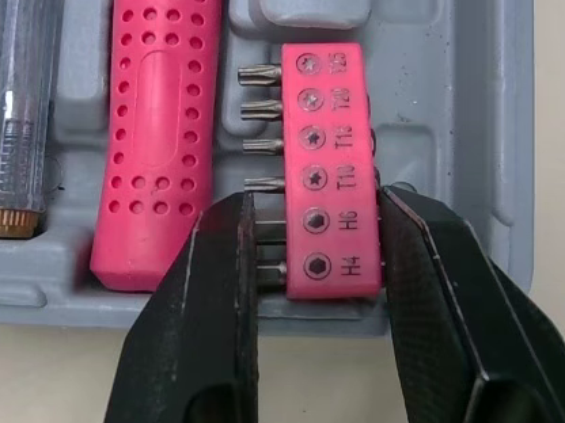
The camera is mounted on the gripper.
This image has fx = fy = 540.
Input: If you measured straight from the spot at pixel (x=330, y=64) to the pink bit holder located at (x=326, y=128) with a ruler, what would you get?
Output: 1.3 centimetres
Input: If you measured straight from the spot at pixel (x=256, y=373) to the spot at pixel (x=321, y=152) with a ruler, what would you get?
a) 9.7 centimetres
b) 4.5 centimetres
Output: b
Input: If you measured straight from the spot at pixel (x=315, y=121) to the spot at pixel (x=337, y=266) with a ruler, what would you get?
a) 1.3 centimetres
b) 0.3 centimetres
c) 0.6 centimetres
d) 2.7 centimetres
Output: d
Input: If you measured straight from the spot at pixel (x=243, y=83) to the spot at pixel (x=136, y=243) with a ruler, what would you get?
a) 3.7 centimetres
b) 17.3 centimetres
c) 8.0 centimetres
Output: a
